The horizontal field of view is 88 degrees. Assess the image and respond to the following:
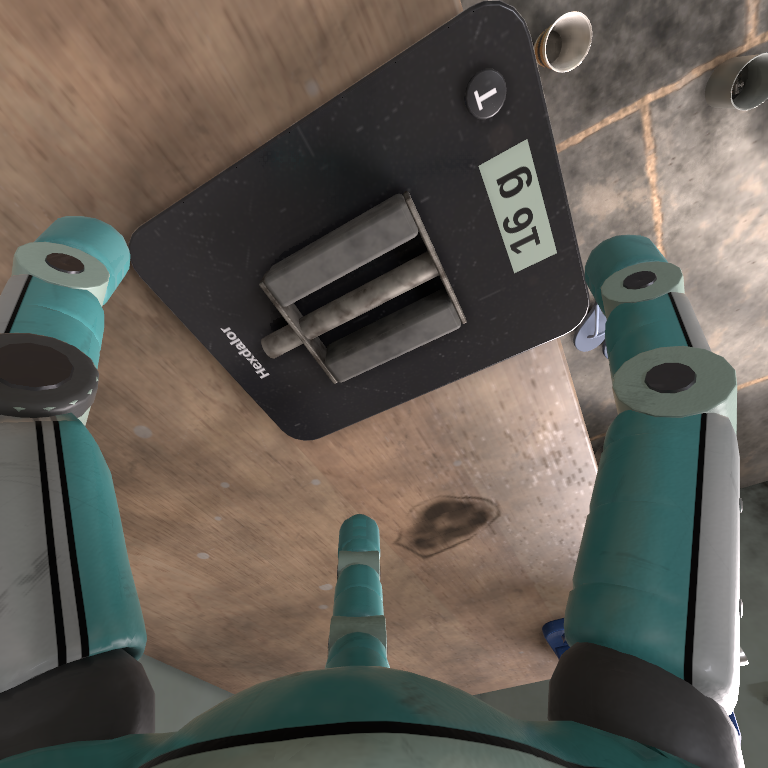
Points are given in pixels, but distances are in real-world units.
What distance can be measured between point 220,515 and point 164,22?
0.35 meters

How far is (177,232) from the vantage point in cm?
20.6

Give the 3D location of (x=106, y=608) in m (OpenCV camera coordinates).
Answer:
(-0.033, 0.027, 0.047)

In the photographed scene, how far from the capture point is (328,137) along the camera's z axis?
7.21 inches

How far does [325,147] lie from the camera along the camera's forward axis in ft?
0.61

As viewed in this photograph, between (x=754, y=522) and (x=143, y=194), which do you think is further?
(x=754, y=522)

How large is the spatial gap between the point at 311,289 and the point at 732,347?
1.65 meters

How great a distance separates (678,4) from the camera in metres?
0.83

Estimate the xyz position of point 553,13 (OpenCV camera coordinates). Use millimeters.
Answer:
(352, -770, 831)

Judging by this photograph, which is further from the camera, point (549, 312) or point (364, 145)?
point (549, 312)

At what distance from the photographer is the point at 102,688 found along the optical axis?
0.139ft

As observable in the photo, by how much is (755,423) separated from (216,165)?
2044mm

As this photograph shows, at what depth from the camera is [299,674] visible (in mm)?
32

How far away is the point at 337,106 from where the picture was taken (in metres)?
0.18

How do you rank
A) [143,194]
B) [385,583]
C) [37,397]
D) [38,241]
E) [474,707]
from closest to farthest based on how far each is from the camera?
[474,707]
[37,397]
[38,241]
[143,194]
[385,583]

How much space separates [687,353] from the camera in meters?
0.07

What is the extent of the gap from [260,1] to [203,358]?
19.0 cm

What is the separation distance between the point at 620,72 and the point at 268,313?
1103 millimetres

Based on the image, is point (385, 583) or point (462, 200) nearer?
point (462, 200)

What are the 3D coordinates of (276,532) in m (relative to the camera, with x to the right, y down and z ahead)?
(-0.105, 0.145, 0.390)

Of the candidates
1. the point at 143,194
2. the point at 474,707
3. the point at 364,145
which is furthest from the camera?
the point at 143,194

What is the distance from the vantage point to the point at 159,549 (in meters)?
0.40

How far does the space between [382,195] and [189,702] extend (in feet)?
2.37
